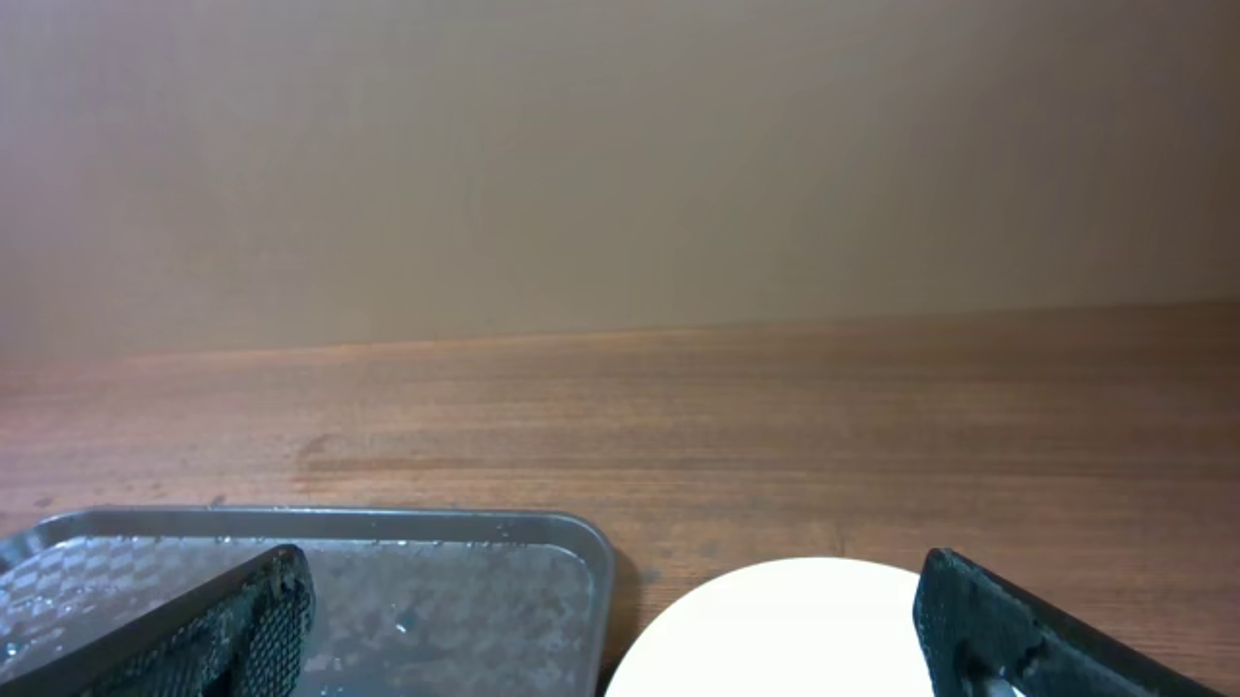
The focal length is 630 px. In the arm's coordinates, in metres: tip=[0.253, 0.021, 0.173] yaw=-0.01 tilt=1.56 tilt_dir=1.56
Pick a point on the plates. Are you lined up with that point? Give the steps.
Plates: at (814, 630)
Where the gripper would land if it went straight down: below the image
Offset right in the image ~ 0.073 m
Offset up in the image ~ 0.128 m
Image right, in the arm's axes = (cos(yaw), sin(yaw)) = (cos(-0.01), sin(-0.01)) = (1.000, -0.010)
Image up, in the arm's axes = (-sin(yaw), cos(yaw)) = (0.010, 1.000)
Move = offset right * image right + offset up * image up = 0.073 * (1.000, -0.010) + 0.128 * (0.010, 1.000) = (0.074, 0.127) m
Target = tip + move = (0.253, 0.021) + (0.074, 0.127) = (0.327, 0.148) m
Distance to move = sqrt(0.074**2 + 0.127**2) = 0.147 m
Lined up (within 0.02 m)? 0.147 >= 0.02, so no
